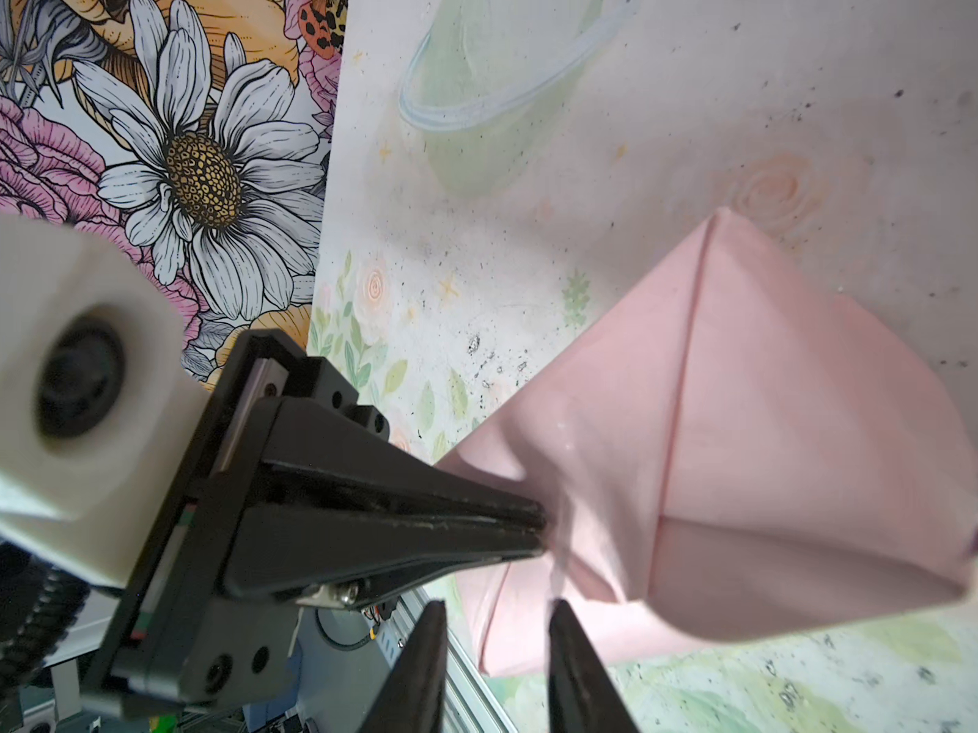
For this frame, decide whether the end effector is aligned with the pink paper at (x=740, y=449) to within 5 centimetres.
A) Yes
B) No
B

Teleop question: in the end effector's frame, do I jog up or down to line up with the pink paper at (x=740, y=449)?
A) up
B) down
A

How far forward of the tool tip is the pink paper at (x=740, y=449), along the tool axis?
7 millimetres.

